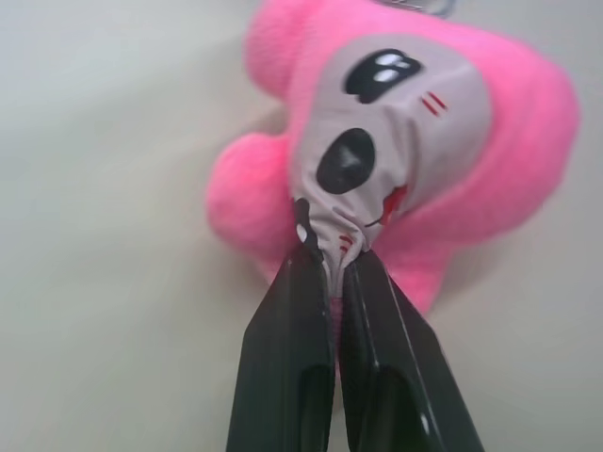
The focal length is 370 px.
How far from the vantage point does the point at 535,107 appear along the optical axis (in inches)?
3.26

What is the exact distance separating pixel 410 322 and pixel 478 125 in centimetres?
4.7

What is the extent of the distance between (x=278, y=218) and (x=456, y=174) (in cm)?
4.3

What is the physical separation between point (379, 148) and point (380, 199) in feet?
0.036

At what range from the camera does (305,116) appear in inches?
3.55

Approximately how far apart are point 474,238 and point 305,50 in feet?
0.219

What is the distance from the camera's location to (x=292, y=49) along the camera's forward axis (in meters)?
0.106

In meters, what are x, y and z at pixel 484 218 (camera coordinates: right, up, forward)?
(0.044, 0.002, 0.089)

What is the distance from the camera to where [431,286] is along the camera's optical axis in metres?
0.105

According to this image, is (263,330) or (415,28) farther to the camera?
(415,28)

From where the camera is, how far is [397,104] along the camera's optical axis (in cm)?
7.9

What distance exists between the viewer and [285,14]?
10.9 centimetres

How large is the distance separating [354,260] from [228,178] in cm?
3.8

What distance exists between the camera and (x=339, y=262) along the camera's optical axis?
0.078 metres

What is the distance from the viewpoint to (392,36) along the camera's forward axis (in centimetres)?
8.8

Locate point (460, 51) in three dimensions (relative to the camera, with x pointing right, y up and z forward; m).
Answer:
(0.037, 0.041, 0.085)

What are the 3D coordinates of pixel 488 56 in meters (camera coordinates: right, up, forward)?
(0.043, 0.040, 0.085)

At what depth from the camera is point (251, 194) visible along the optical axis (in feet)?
0.298
